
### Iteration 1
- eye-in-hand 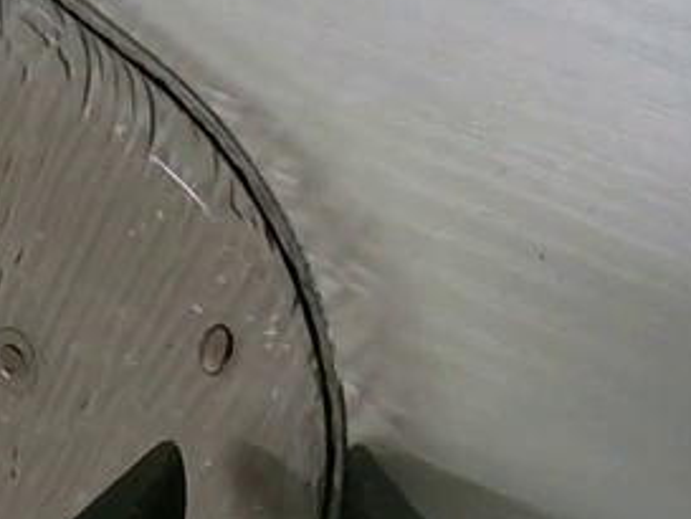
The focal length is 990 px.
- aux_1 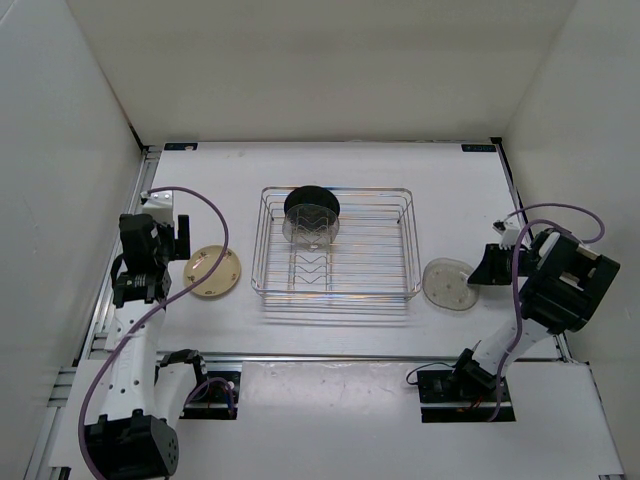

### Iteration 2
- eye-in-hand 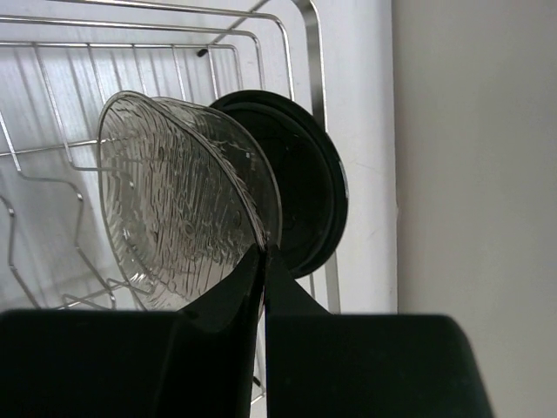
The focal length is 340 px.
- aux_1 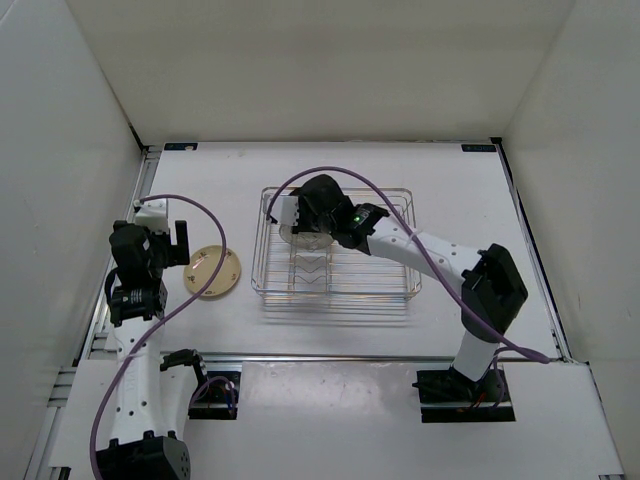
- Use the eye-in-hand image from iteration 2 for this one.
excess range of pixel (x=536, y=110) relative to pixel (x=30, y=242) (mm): 148
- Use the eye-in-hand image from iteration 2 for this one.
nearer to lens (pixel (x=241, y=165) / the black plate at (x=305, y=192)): pixel (x=241, y=165)
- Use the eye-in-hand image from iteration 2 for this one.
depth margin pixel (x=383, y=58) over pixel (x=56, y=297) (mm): 219
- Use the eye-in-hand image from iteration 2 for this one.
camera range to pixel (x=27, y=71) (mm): 226
